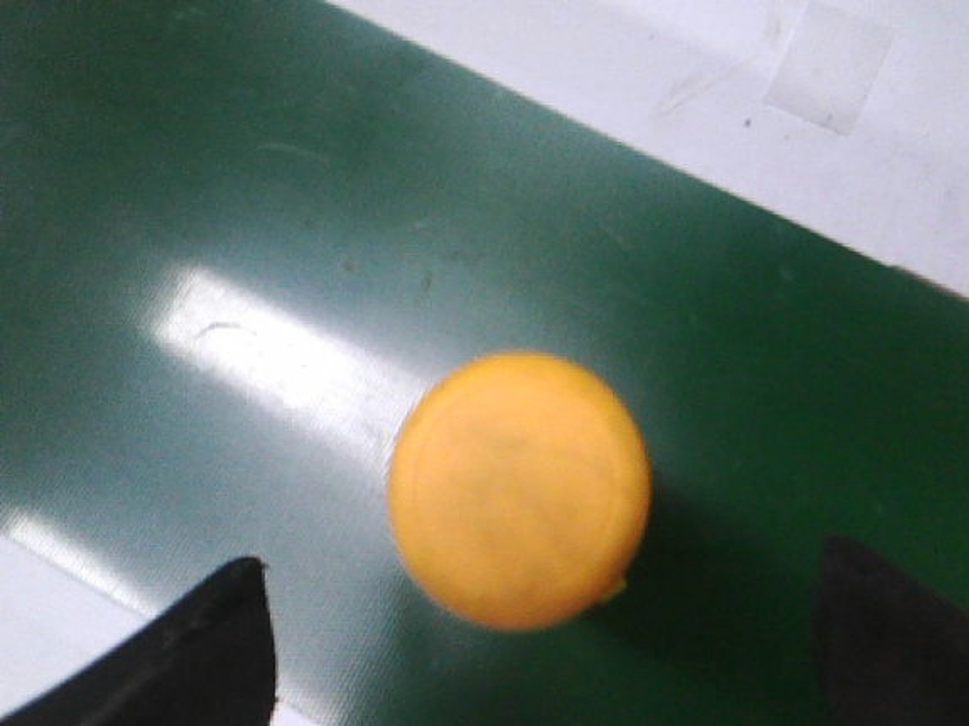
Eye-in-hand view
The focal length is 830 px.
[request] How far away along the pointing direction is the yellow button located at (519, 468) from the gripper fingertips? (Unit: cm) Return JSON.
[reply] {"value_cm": 0.5}
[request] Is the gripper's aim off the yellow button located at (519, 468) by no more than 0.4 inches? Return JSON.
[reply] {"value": false}
